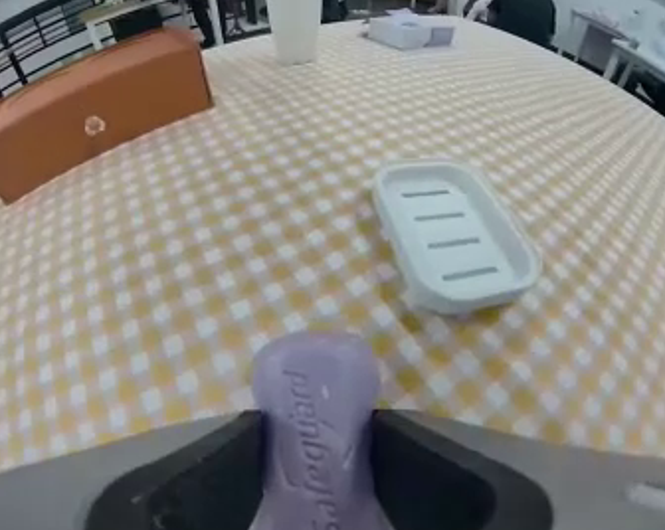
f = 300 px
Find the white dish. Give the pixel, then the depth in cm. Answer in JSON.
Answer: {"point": [458, 234], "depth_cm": 18.7}
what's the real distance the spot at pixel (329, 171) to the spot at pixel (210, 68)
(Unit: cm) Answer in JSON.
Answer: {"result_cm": 32.8}
